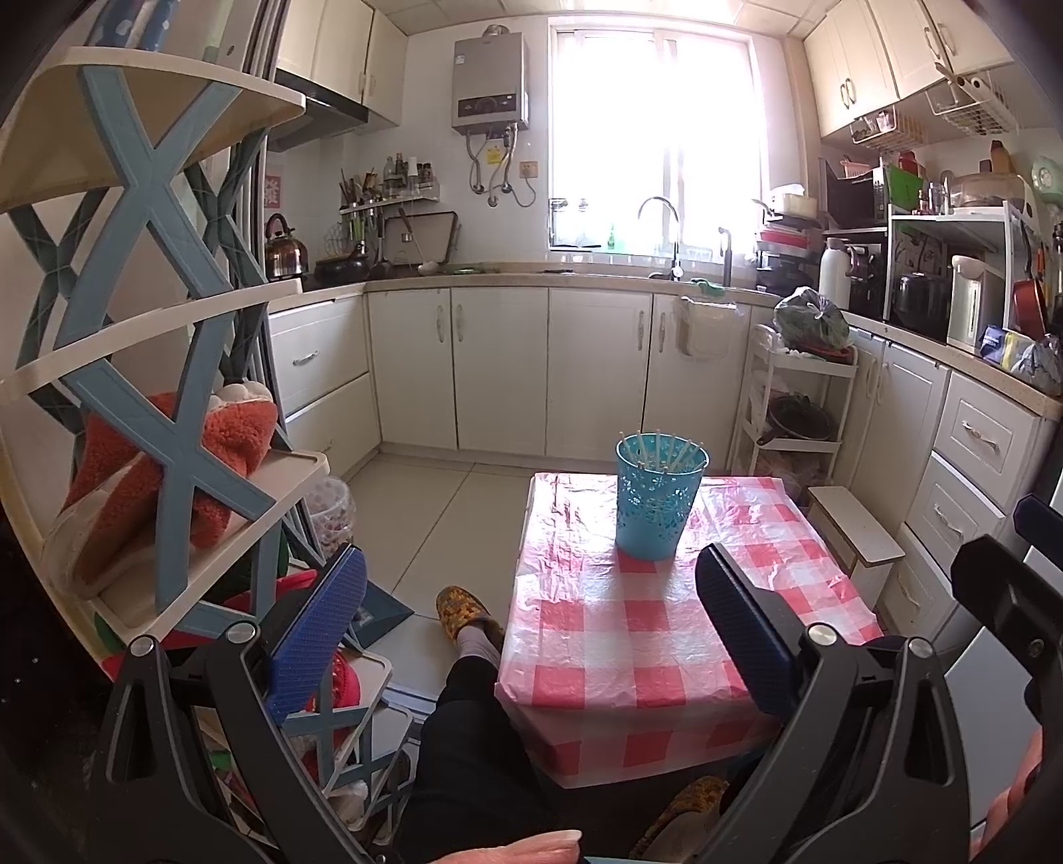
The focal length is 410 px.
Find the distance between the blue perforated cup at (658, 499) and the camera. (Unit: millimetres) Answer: About 535 mm.
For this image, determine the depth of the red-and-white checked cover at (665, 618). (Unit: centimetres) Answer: It's roughly 47.6 cm from the lens.
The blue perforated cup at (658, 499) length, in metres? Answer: Roughly 0.201 m.
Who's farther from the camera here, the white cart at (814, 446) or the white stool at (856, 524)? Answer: The white cart lies farther out.
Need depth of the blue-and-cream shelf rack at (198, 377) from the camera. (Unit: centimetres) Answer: Depth: 20.4 cm.
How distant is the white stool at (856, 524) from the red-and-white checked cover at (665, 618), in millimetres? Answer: I'd say 839 mm.
